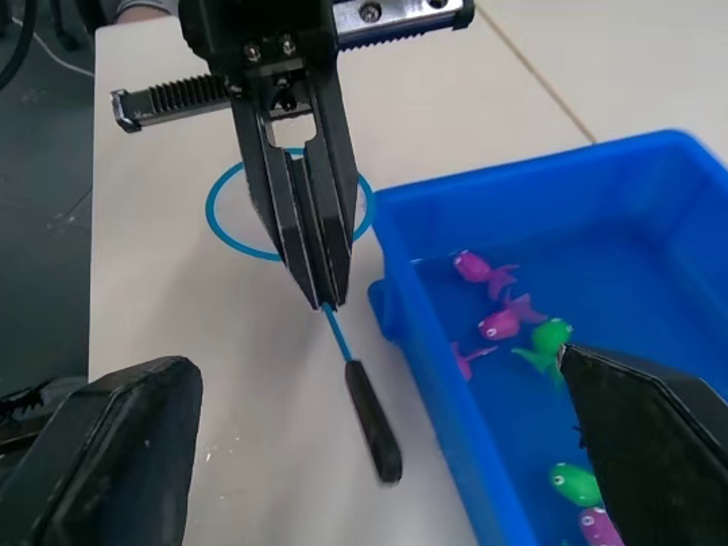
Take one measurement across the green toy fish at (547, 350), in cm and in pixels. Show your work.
Actual size ~ 2.9 cm
Edges: (536, 367), (567, 324)
Apparent size = sqrt((567 - 536)**2 + (367 - 324)**2) = 53 px
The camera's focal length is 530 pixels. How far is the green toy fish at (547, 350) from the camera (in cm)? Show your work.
Distance from the camera = focal length * actual size / apparent size = 530 * 2.9 / 53 = 29.0 cm
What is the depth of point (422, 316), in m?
0.220
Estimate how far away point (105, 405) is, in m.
0.069
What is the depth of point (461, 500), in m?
0.260
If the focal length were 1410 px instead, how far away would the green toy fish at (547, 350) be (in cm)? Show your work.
Distance from the camera = focal length * actual size / apparent size = 1410 * 2.9 / 53 = 77.2 cm
